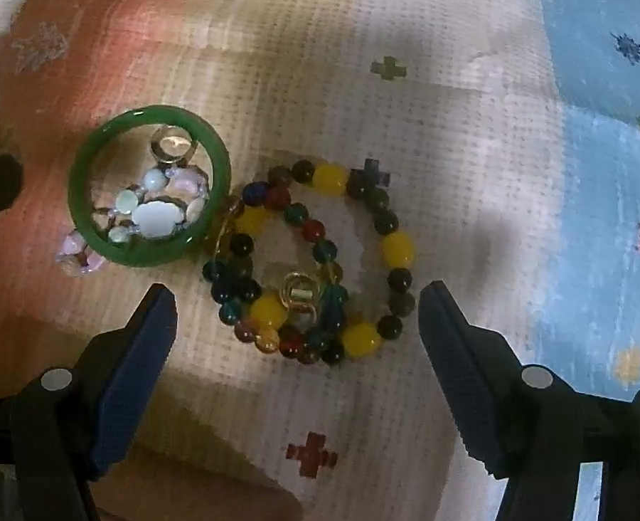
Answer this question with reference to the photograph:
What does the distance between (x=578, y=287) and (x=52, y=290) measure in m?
0.228

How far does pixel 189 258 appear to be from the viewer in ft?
0.567

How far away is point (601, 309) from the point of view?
16.4 centimetres

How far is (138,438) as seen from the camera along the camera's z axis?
163 mm

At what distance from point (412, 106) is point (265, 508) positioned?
174 mm

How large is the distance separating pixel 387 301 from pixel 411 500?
0.271 ft

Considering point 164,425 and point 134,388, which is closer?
point 134,388

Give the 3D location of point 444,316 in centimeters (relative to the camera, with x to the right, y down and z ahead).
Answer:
(2.9, 1.4, 9.9)

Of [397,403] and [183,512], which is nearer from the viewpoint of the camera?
[183,512]

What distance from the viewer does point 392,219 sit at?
169 mm

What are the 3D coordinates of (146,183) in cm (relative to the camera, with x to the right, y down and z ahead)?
(-7.5, -3.1, 17.6)

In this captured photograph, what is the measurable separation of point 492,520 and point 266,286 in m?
0.138

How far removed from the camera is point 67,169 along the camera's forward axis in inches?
6.97

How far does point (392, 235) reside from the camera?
16.9 cm

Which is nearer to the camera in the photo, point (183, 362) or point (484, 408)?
point (484, 408)

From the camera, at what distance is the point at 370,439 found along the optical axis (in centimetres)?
16.0

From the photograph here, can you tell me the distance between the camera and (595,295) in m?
0.164
